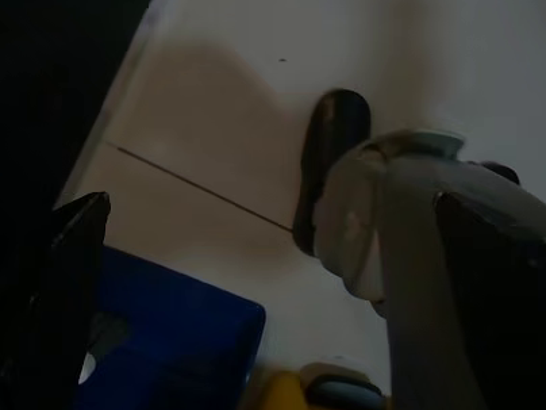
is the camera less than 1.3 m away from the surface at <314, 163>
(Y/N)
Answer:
Y
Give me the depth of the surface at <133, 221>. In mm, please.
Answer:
646 mm
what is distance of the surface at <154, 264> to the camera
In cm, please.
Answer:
66 cm
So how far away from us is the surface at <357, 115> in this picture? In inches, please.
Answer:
24 in
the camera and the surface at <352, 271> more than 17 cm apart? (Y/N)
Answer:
Y
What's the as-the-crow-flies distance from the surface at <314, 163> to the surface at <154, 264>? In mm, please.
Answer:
225 mm
